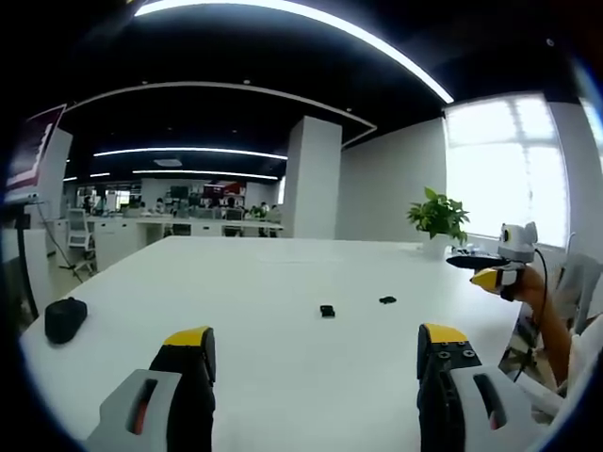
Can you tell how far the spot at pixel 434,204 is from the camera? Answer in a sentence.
The spot at pixel 434,204 has a depth from the camera of 0.89 meters.
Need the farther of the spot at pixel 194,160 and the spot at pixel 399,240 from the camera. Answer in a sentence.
Of the spot at pixel 194,160 and the spot at pixel 399,240, the more remote from the camera is the spot at pixel 194,160.
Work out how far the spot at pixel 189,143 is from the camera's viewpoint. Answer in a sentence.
Relative to the camera, the spot at pixel 189,143 sits at a depth of 3.94 meters.
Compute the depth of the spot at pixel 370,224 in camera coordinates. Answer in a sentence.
The depth at the spot at pixel 370,224 is 3.47 meters.
